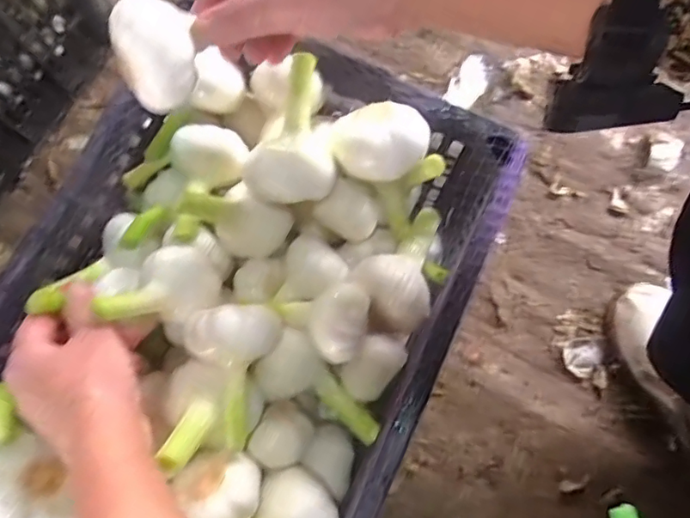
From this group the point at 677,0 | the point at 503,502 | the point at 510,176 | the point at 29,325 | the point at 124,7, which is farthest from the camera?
the point at 503,502

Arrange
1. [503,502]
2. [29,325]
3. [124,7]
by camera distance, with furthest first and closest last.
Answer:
[503,502], [29,325], [124,7]

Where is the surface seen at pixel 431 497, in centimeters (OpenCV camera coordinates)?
(8.7, 23.9, 54.8)

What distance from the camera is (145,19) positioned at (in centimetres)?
27.4

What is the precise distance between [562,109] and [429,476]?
387 mm

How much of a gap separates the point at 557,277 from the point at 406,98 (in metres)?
0.312

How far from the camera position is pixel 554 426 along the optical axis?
0.566 meters

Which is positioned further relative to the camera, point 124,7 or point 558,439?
point 558,439

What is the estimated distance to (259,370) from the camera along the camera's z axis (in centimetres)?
38.3

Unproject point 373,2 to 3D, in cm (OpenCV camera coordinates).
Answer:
(1.5, -13.4, 28.1)

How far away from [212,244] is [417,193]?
0.163 meters

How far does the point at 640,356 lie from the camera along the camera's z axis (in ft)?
1.800

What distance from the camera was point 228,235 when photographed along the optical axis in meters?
0.405

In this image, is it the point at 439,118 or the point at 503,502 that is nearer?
the point at 439,118

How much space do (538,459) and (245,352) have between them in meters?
0.365

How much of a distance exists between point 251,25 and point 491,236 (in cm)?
20.5

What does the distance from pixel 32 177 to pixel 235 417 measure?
43.9 cm

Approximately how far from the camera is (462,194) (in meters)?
0.404

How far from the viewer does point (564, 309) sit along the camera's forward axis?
23.37 inches

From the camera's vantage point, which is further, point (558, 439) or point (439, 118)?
point (558, 439)

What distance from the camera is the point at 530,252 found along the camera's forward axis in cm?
60.4

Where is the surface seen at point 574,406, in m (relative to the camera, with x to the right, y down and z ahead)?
(0.242, 0.155, 0.576)

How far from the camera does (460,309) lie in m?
0.361
